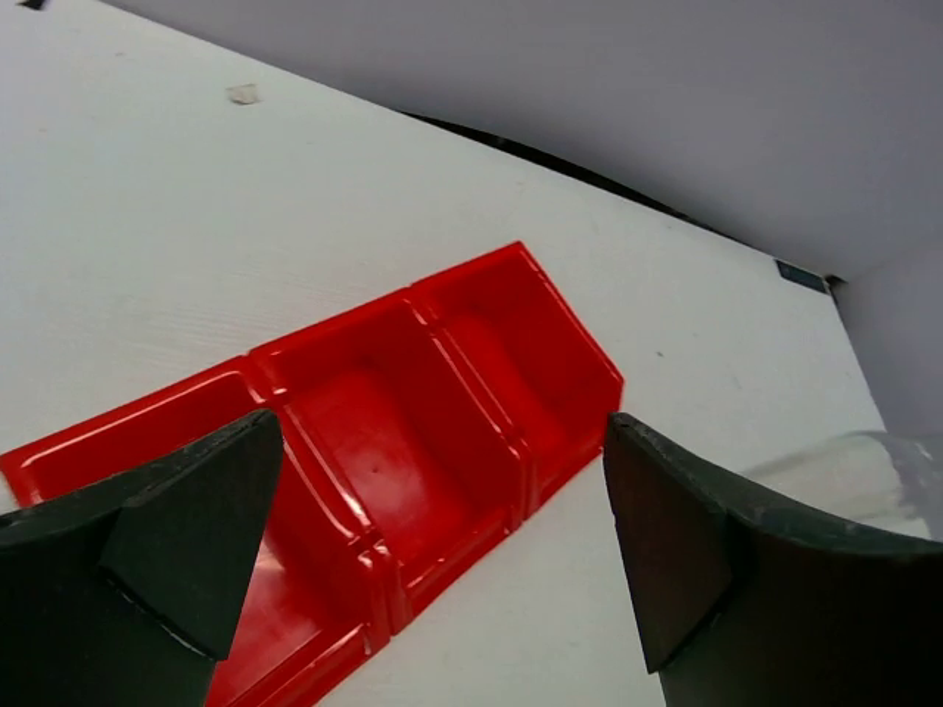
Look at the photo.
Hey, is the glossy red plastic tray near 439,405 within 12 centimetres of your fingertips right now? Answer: no
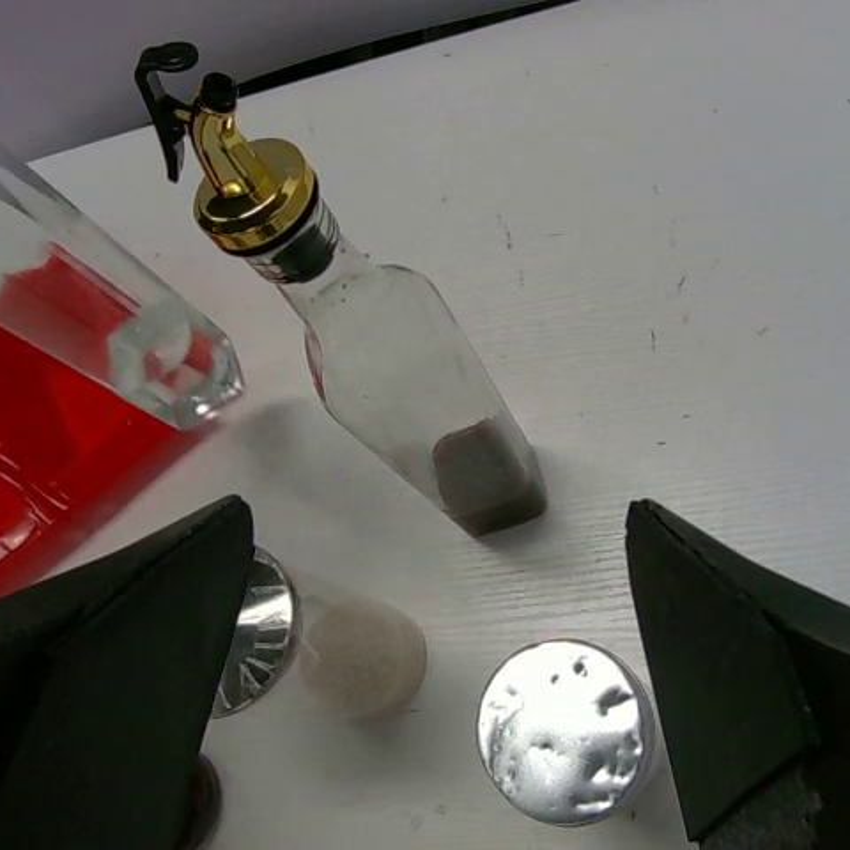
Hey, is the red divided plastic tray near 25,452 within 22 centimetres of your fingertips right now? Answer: no
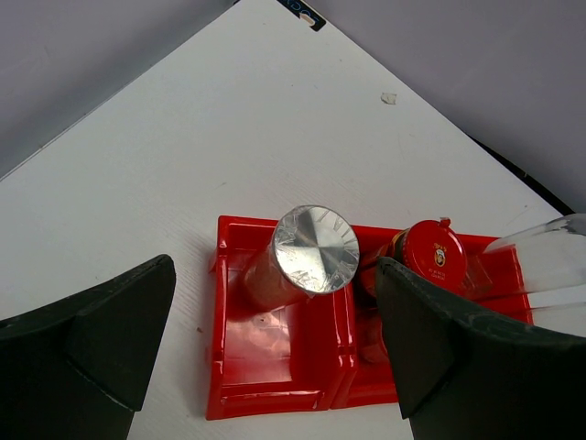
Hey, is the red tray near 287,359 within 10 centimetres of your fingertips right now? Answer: no
